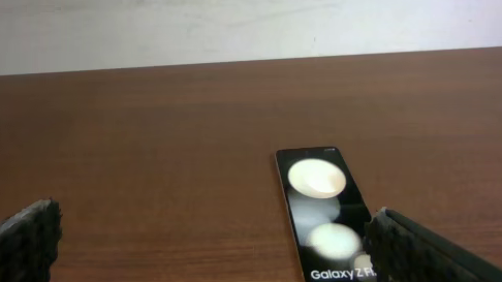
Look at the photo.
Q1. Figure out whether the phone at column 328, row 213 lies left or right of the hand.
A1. right

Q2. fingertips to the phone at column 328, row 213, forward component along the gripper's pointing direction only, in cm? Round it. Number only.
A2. 16

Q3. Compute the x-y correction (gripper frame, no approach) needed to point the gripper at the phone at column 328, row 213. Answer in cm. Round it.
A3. right by 10 / down by 14

